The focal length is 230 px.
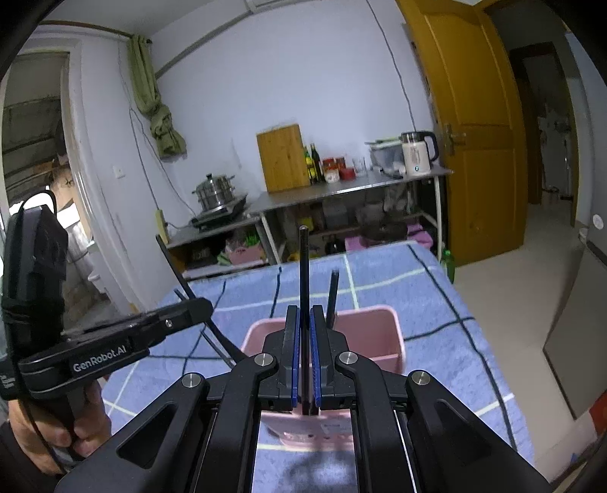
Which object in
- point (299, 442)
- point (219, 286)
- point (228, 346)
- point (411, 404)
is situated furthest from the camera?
point (219, 286)

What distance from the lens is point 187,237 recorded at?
4.409 ft

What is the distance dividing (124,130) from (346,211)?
5.333 ft

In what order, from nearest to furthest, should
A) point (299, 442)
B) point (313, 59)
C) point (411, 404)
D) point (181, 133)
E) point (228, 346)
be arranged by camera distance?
point (411, 404), point (228, 346), point (299, 442), point (313, 59), point (181, 133)

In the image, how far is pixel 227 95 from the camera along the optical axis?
132.7cm

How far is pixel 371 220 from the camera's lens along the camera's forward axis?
1.488 m

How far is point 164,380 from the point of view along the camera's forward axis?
1.133 ft

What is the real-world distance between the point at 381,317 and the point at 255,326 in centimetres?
12.9

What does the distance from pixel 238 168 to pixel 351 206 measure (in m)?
0.853

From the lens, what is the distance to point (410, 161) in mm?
1065

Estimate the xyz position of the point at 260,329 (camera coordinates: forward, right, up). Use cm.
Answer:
(24.0, -4.3, -8.0)

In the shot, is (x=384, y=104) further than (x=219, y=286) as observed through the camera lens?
Yes

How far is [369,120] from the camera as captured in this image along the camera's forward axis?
134.6 cm

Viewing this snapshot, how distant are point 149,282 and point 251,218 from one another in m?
0.762

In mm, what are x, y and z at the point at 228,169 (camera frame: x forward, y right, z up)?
(1582, -533, 632)

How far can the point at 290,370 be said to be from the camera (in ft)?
0.239

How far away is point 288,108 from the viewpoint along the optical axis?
4.470ft

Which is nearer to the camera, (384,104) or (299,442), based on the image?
(299,442)

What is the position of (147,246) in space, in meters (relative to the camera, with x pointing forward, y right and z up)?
(1.233, -0.959, 0.056)

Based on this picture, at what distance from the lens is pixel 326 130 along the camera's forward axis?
1409 mm

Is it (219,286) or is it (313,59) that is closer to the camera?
(219,286)

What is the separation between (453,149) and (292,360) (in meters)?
1.473

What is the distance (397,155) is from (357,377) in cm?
143.9
